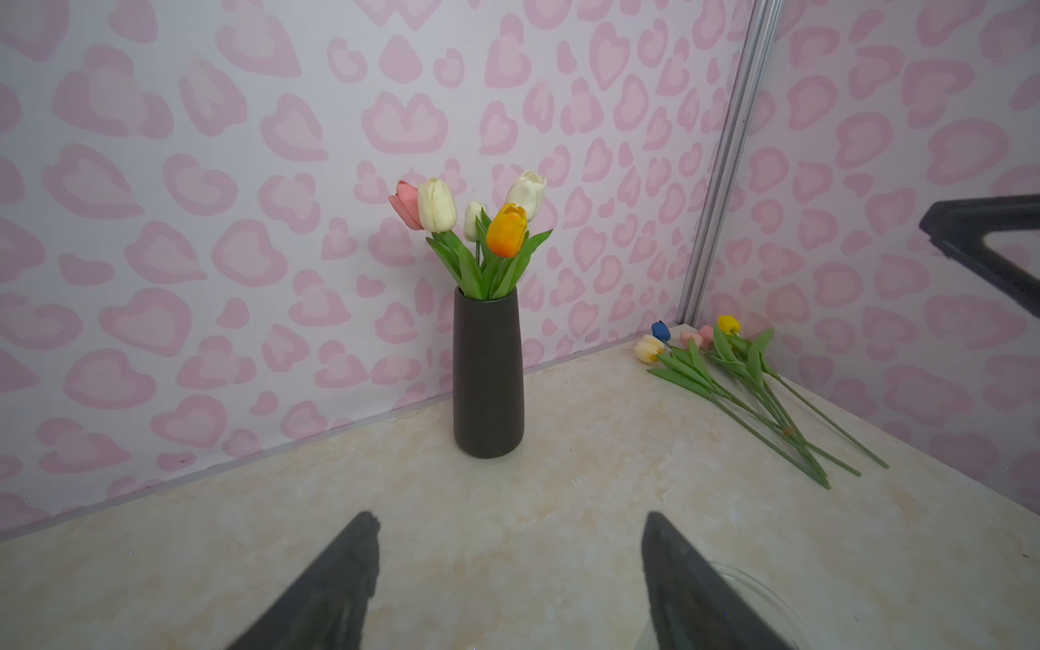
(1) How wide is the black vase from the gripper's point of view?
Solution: 0.08 meters
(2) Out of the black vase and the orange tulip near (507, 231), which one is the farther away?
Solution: the black vase
